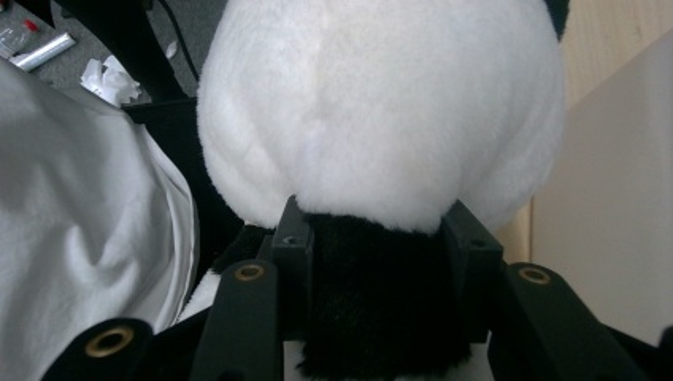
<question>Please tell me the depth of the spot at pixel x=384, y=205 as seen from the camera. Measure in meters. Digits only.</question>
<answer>0.081</answer>
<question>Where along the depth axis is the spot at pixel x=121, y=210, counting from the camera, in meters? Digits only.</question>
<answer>0.326</answer>
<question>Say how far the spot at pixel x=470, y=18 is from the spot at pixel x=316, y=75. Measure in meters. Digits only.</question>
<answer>0.040</answer>
